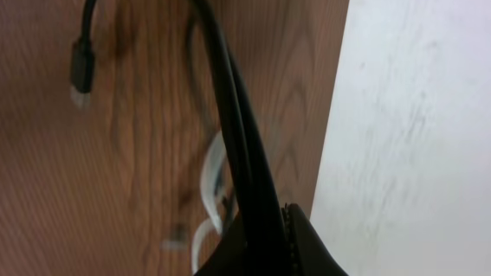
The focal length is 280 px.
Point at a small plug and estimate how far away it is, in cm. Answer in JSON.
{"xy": [82, 68], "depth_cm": 21.7}
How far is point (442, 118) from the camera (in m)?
0.38
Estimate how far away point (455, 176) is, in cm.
38.7
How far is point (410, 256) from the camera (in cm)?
47.9
